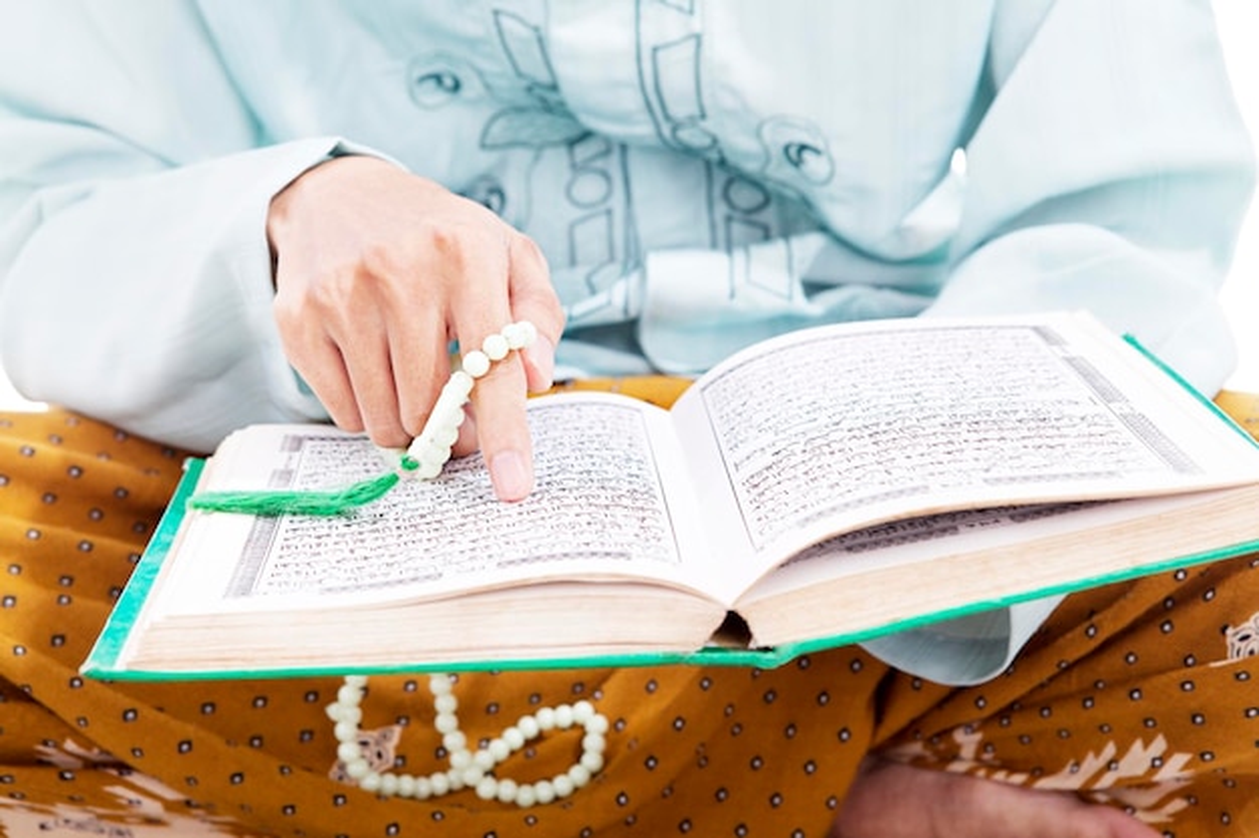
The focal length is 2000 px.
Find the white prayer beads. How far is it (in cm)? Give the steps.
Position in the image: (467, 758)
Edges: (336, 740), (602, 758)
Size in the image = √((602 - 336)² + (758 - 740)²) = 267 px
True size ≈ 9.5 cm
Depth = focal length · true size / size in the image = 2000 · 9.5 / 267 = 71.2 cm
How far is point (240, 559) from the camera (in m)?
0.598
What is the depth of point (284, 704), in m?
0.705
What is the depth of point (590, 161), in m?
0.843
